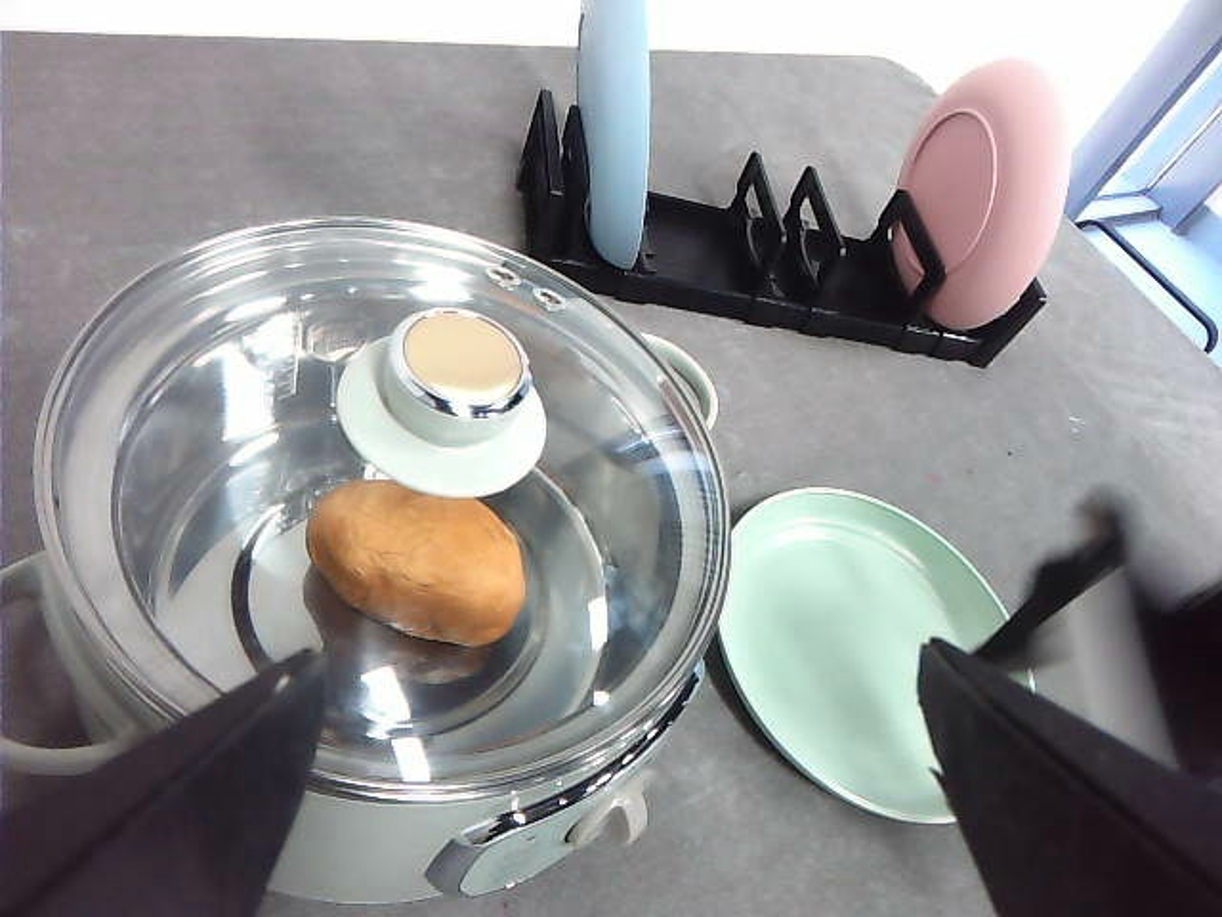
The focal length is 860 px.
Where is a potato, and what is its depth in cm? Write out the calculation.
Pixel: (430, 564)
Edges: (309, 539), (524, 584)
Apparent span = √((524 - 309)² + (584 - 539)²) = 220 px
Real span ≈ 8.8 cm
Distance = focal length · real span / apparent span = 860 · 8.8 / 220 = 34.4 cm
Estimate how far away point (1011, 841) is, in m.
0.100
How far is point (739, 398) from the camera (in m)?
0.625
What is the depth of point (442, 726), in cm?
37.9
